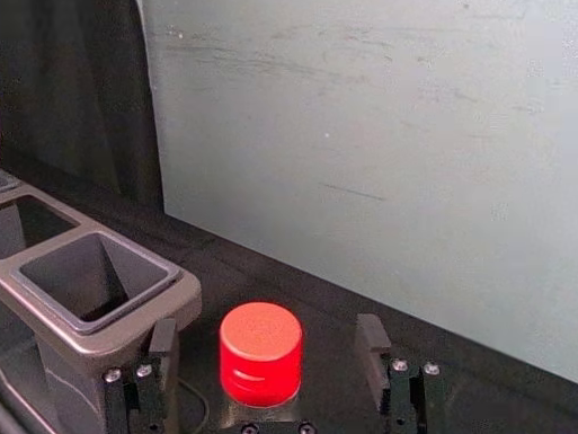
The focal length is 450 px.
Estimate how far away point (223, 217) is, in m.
0.96
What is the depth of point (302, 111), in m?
0.75
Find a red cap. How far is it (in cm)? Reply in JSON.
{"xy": [261, 335], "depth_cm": 15.2}
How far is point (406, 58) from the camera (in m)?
0.62
